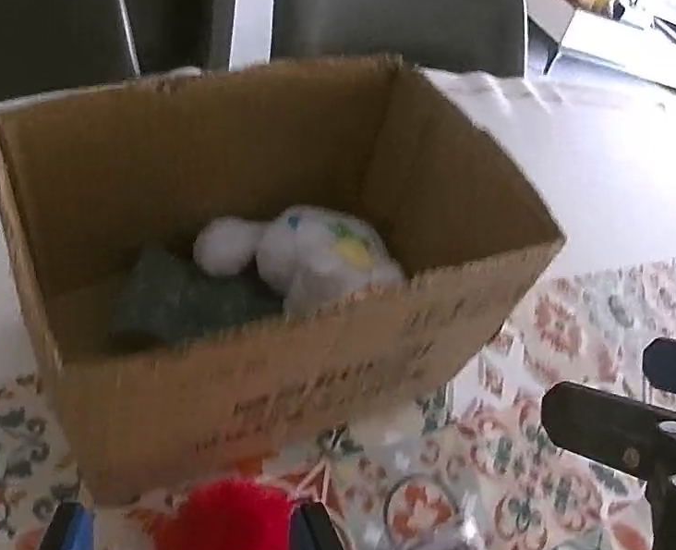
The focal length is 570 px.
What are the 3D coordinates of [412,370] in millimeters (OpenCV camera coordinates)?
(40, 49, 298)

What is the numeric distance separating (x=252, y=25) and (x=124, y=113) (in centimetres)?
129.0

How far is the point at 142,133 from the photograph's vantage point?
27.1 centimetres

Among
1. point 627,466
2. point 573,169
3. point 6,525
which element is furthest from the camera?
point 573,169

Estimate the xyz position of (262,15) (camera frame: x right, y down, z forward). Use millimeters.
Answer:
(-158, -690, 1389)

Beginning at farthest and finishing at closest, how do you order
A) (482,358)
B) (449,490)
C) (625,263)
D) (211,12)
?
(211,12) → (625,263) → (482,358) → (449,490)

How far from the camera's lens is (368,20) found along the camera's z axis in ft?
2.04

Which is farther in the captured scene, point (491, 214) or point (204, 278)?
point (204, 278)

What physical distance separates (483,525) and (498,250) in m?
0.16

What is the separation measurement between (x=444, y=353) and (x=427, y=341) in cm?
3.5

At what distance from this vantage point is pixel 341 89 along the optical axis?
1.042 ft

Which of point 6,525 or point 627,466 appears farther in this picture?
point 6,525

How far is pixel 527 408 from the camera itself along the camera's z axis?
0.38m

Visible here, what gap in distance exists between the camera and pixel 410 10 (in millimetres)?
643

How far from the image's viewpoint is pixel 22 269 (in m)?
0.17

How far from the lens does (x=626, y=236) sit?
557 mm

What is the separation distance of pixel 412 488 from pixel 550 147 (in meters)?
0.45

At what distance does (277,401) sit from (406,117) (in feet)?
0.63

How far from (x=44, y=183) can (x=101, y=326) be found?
0.10 metres

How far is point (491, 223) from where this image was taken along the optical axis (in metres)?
0.30

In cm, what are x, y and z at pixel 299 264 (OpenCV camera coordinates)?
(-2.1, -0.5, 30.9)

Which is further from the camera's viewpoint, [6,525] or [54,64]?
[54,64]

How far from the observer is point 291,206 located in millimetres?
375
